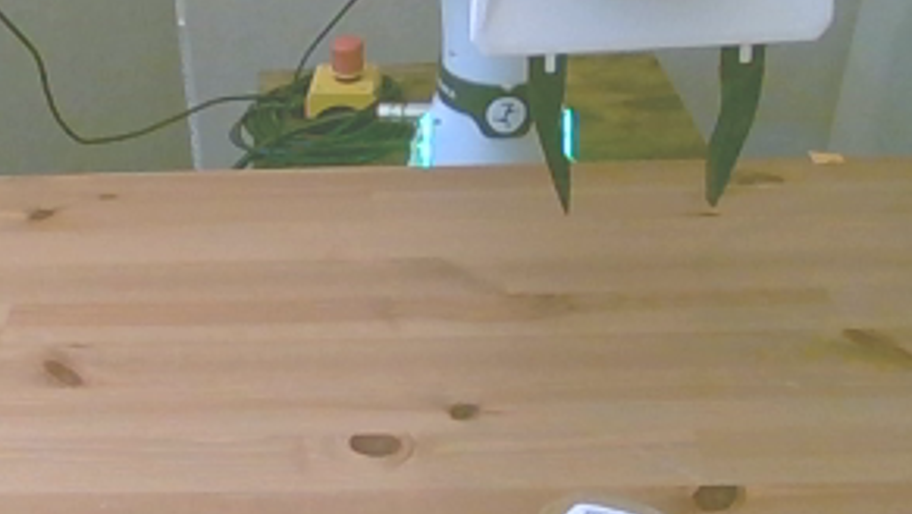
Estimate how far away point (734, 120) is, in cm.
71.1
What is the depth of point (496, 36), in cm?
69.2
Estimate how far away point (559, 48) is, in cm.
69.3
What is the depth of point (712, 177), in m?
0.726
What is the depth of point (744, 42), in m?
0.692
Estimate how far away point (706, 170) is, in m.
0.739
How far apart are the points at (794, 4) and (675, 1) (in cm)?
6.4
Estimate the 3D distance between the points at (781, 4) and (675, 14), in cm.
5.7
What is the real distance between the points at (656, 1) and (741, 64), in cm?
6.4
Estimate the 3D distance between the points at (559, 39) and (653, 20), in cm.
5.2
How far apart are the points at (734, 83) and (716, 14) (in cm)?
4.5
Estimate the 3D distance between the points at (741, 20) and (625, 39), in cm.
6.3
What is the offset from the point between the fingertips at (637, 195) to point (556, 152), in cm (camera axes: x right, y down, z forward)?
-5.3, -2.5, -2.0
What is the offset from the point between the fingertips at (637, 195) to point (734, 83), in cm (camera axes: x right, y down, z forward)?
4.4, -6.2, -4.3
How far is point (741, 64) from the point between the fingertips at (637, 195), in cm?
9.8
